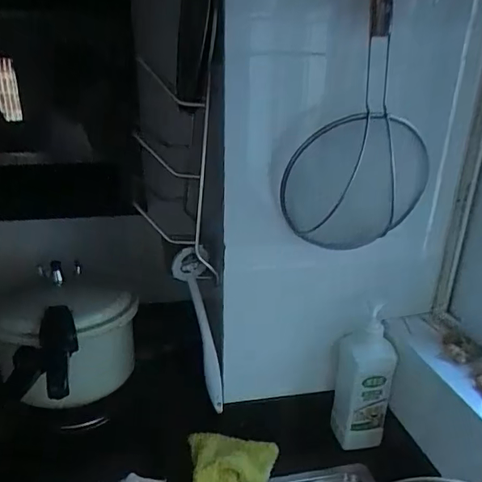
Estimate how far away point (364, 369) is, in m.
0.795
